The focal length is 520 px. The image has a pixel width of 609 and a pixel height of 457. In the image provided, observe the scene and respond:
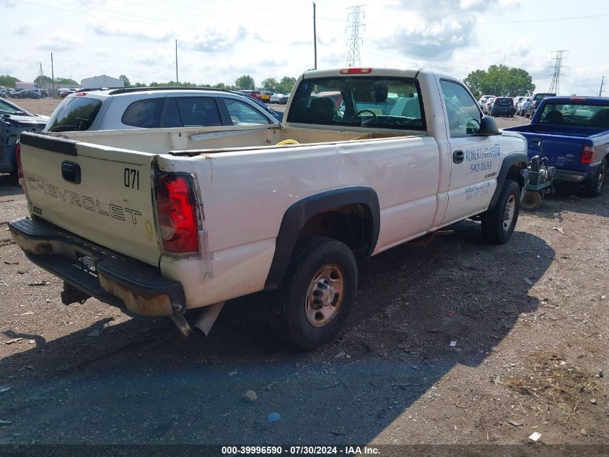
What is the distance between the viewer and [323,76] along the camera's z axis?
217 inches

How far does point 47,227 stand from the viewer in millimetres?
3790

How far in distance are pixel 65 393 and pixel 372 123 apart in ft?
11.9

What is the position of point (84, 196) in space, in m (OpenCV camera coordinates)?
(-1.40, -0.20, 3.27)

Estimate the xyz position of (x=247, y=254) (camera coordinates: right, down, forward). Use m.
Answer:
(-0.34, 0.15, 3.06)

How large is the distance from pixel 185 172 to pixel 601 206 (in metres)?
8.78

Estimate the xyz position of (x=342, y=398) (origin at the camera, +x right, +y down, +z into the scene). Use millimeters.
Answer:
(240, 1074, 3266)

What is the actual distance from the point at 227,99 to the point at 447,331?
17.9ft

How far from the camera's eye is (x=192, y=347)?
386 centimetres

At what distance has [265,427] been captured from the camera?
2967 mm

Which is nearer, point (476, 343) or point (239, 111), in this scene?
point (476, 343)

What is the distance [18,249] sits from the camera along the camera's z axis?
19.6 ft

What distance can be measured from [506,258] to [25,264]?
5.37 meters

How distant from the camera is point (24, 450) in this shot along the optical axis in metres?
2.71

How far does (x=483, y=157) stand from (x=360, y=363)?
294 centimetres

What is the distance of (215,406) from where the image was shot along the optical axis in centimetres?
315

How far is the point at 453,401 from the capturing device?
10.7ft

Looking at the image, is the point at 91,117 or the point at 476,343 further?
the point at 91,117

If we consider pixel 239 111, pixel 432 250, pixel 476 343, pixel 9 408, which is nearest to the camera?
pixel 9 408

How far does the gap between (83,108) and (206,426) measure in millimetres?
5442

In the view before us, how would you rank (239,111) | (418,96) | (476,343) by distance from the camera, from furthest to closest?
(239,111)
(418,96)
(476,343)

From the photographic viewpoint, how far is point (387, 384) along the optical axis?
342 centimetres
